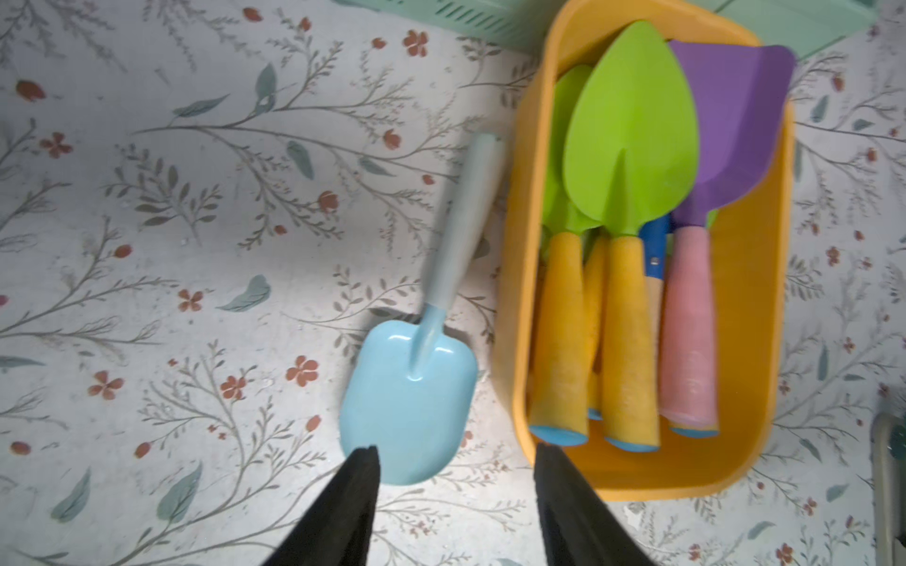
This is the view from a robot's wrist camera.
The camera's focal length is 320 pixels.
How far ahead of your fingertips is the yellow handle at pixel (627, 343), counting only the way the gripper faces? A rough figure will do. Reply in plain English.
Around 72 millimetres forward.
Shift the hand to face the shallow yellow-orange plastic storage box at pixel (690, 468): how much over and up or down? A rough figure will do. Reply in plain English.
Just 137 millimetres to the right and 83 millimetres down.
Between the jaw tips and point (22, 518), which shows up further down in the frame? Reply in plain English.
In the frame, point (22, 518) appears further down.
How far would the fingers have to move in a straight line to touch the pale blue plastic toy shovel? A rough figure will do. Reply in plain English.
About 104 millimetres straight-line.
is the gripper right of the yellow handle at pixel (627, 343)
nope
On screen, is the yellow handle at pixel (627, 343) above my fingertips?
Yep.
